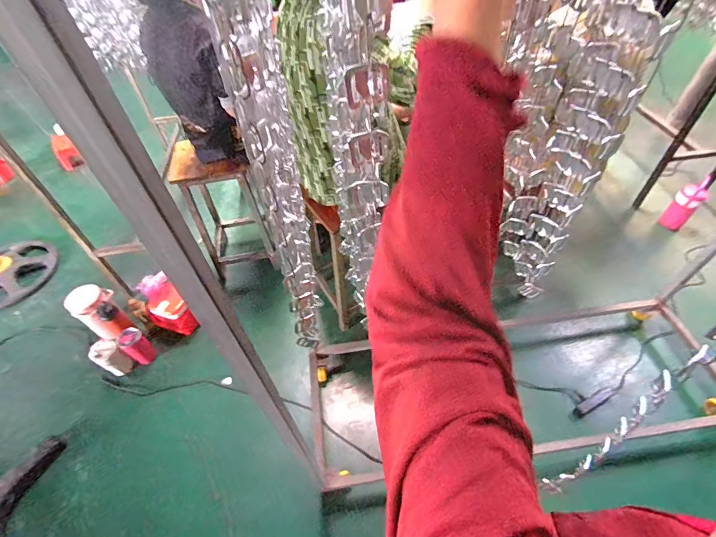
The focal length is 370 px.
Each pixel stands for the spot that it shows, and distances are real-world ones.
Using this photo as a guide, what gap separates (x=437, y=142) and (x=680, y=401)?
70.87 inches

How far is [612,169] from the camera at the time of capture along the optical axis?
7.267 feet

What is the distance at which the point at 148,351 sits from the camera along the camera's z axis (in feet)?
5.118

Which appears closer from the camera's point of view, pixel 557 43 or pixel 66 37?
pixel 66 37

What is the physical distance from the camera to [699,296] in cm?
179.7

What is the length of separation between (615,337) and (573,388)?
319 millimetres

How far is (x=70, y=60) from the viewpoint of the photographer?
0.205m

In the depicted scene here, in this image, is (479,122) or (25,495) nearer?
(479,122)

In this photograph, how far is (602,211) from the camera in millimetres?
2070

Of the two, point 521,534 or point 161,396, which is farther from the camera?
point 161,396

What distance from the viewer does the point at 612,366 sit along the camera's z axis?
1.516m

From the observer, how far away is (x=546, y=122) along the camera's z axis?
1.816 ft

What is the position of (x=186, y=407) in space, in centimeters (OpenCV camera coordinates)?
(-72.0, 58.3, 156.9)

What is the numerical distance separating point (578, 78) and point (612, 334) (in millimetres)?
1463

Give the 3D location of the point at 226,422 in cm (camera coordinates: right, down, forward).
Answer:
(-56.9, 66.3, 160.9)

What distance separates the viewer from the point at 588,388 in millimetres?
1468

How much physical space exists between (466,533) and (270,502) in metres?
1.550

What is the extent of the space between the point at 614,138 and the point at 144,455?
1.714 meters

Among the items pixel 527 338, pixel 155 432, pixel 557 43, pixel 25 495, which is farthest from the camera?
pixel 527 338

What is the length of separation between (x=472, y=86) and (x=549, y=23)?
0.442 metres

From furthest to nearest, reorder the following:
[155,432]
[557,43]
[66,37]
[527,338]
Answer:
[527,338] > [155,432] > [557,43] > [66,37]

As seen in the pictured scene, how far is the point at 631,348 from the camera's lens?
5.098ft

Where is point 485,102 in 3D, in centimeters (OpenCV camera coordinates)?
(7.0, -9.1, 20.5)
